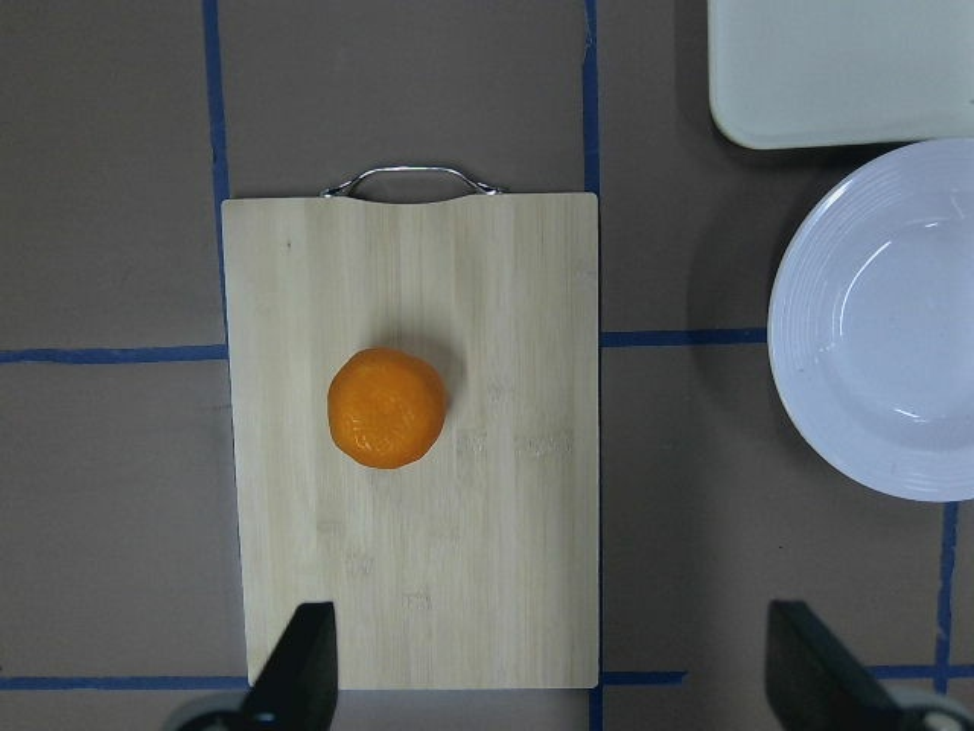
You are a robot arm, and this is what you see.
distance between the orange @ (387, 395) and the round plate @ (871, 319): 31.1 cm.
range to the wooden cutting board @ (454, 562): 47.4 cm.
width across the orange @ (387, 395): 6.7 cm.
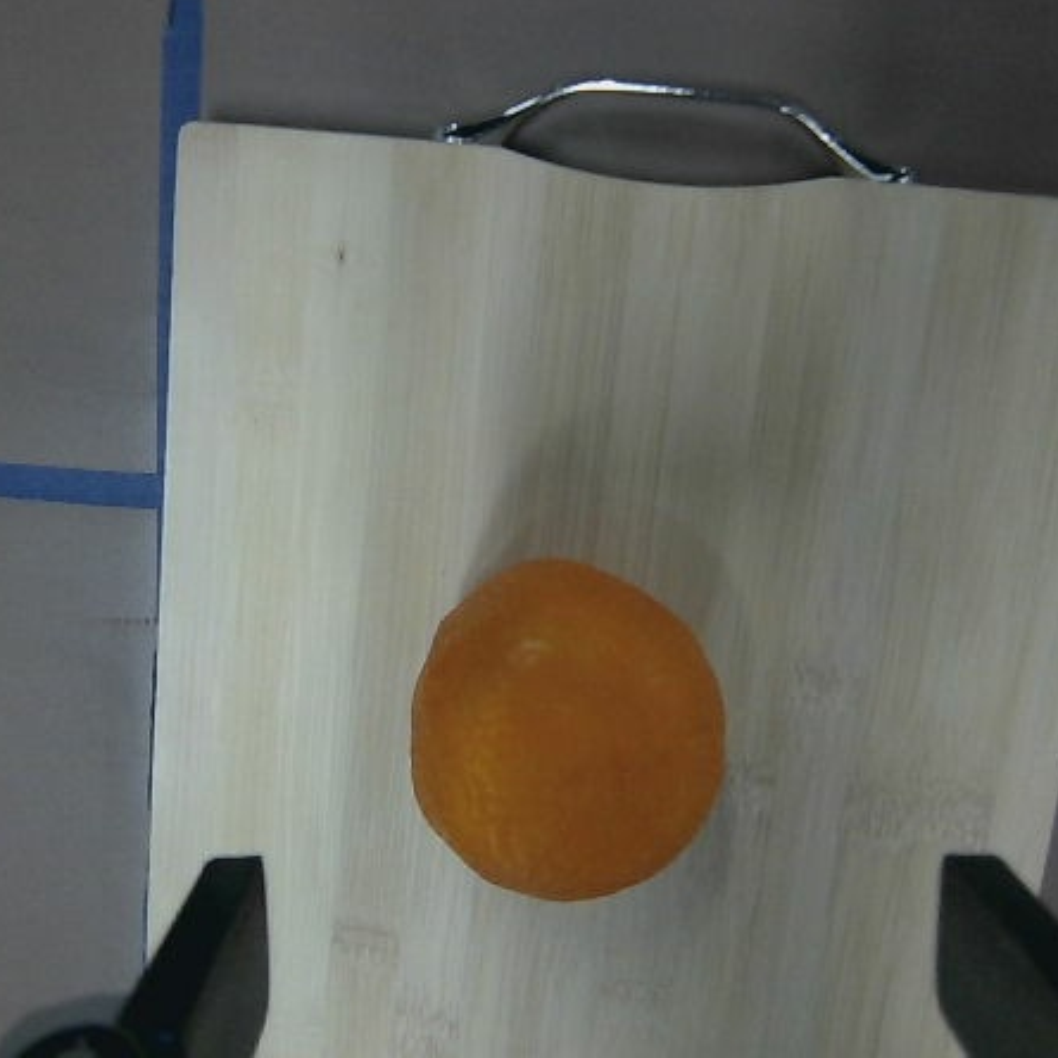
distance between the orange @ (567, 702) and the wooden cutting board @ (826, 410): 10.6 cm.
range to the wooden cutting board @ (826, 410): 27.6 cm.
